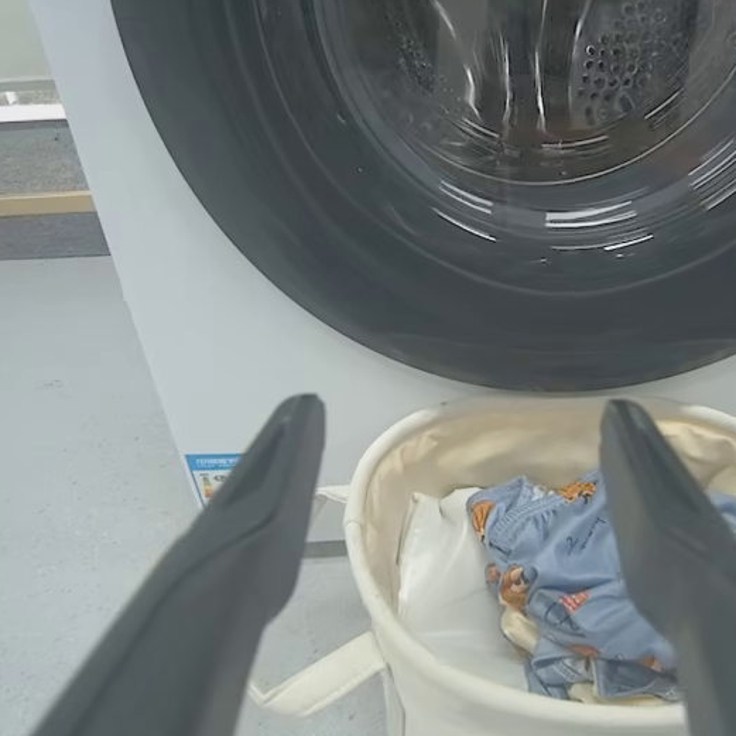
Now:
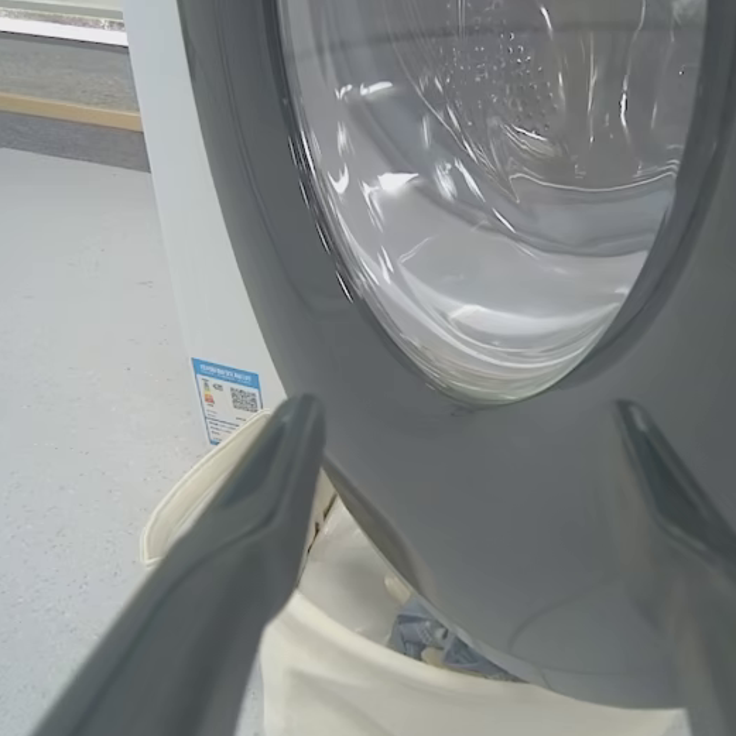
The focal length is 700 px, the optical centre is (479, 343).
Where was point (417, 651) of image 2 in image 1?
[564, 692]
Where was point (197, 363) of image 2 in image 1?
[192, 459]
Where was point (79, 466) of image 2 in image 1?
[66, 609]
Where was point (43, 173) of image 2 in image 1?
out of view
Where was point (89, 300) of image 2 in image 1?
out of view
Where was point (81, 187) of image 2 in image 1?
out of view
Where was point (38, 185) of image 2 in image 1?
out of view
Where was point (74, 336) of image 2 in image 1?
out of view
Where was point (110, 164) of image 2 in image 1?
out of view
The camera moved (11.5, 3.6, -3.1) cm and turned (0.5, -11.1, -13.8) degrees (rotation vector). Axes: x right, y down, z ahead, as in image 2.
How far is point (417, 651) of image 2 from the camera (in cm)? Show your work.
Same point in image 1: (564, 692)
Lens distortion: small
Corrected for the turn = (564, 692) rotated by (-0.5, 11.1, 13.8) degrees = (614, 738)
Parallax in x = 614 - 417 = 197 px
Pixels from centre = 614 - 479 = 135 px
Depth = (focal length × move right - pixels from centre × move ahead) / parallax = (700 × 11.5 - 135 × (-3.1)) / 197 = (8050 - (-418.5)) / 197 = 8468.5 / 197 = 43.0 cm
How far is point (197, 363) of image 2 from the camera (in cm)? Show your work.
Same point in image 1: (192, 459)
Lens distortion: small
Corrected for the turn = (192, 459) rotated by (-0.5, 11.1, 13.8) degrees = (321, 406)
Parallax in x = 321 - 197 = 124 px
Pixels from centre = 321 - 479 = -158 px
Depth = (focal length × move right - pixels from centre × move ahead) / parallax = (700 × 11.5 - (-158) × (-3.1)) / 124 = (8050 - 489.8) / 124 = 7560.2 / 124 = 61.0 cm
